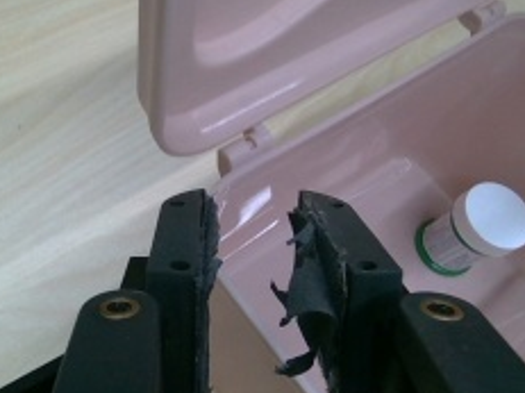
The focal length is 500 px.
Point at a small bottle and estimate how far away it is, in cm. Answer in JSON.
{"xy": [482, 228], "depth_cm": 26.4}
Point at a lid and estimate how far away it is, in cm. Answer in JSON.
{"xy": [273, 10], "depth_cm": 15.7}
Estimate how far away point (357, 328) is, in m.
0.078
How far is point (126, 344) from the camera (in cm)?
6.3
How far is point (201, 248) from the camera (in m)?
0.085
